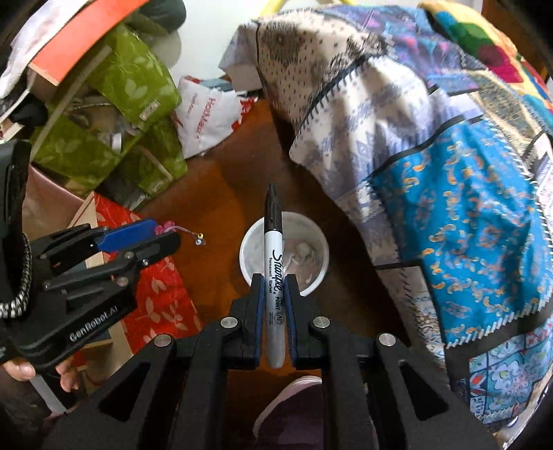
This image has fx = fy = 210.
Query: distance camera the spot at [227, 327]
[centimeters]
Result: From the lens, the spot at [227, 327] is about 7.3 cm away.
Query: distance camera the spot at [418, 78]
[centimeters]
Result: From the lens, the spot at [418, 78] is about 14.3 cm away.
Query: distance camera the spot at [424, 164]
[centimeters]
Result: From the lens, the spot at [424, 164] is about 16.9 cm away.
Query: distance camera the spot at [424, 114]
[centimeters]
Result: From the lens, the spot at [424, 114] is about 15.5 cm away.
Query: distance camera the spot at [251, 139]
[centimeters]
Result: From the lens, the spot at [251, 139] is about 74.7 cm away.
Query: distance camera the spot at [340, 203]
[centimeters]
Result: From the lens, the spot at [340, 203] is about 28.7 cm away.
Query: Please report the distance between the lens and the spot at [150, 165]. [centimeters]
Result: In this image, the depth of the spot at [150, 165] is roughly 63.6 cm.
